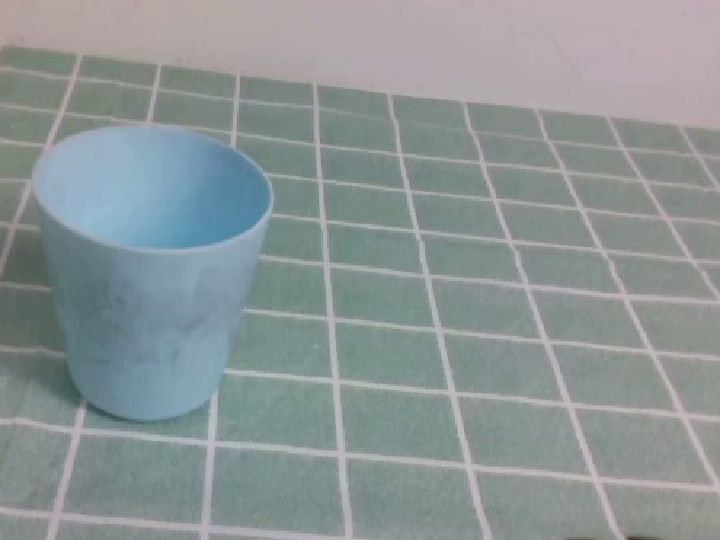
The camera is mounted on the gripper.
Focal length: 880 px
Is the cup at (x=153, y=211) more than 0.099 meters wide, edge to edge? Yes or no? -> no
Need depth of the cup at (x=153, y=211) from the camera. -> 0.342 meters
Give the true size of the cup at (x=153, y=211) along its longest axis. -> 0.107 meters
